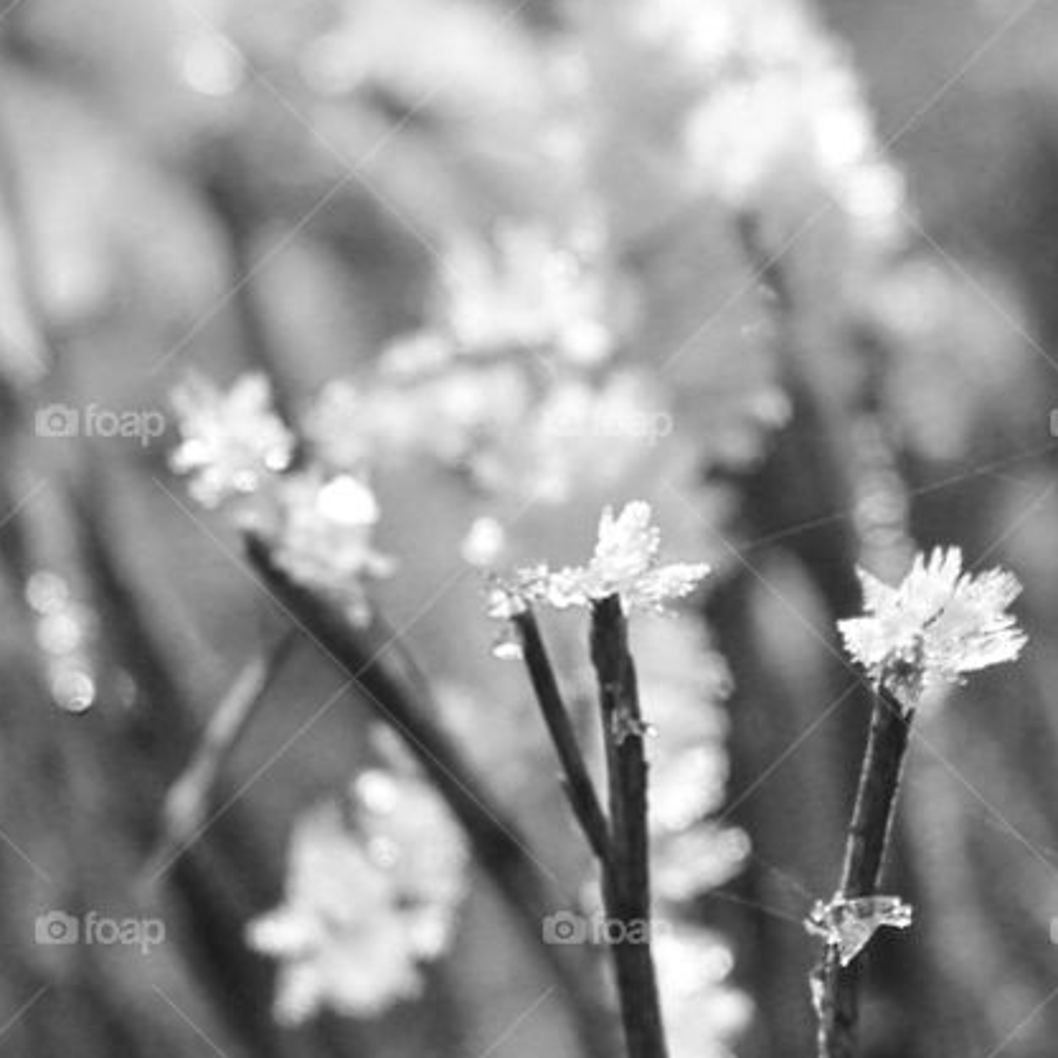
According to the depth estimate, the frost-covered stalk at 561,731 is 112 mm from the camera.
